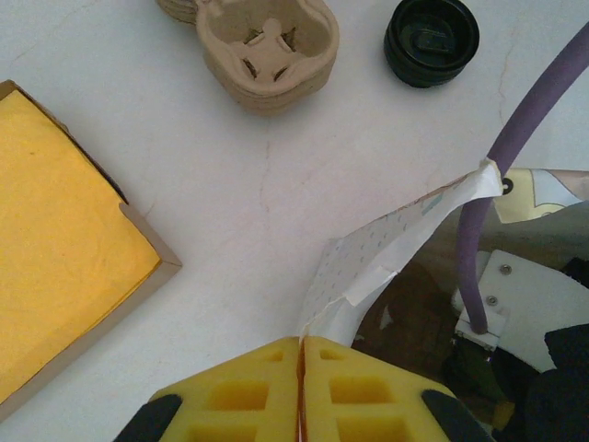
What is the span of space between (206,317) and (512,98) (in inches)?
15.54

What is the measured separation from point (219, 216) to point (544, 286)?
0.857ft

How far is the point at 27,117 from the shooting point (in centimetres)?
31.8

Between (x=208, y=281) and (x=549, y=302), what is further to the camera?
(x=208, y=281)

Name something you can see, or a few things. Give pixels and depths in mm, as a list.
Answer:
- yellow box [64, 266]: 307 mm

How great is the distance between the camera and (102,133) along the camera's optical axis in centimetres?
35.4

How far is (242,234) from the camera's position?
0.35m

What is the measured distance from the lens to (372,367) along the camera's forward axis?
7.2cm

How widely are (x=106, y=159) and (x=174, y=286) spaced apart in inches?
5.57

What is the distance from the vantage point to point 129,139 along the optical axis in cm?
35.5

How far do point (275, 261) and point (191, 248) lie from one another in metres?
0.08

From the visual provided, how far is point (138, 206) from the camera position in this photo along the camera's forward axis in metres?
0.34

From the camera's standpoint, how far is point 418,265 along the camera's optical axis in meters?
0.32

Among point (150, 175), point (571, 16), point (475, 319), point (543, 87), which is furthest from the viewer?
point (571, 16)

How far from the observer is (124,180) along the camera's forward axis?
34.8cm

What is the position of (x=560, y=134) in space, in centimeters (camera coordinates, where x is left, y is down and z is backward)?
(-28.9, -9.3, -39.0)

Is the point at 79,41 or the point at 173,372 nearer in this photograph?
the point at 173,372

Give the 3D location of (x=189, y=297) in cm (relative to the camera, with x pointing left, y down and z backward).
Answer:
(9.7, 7.1, -33.2)
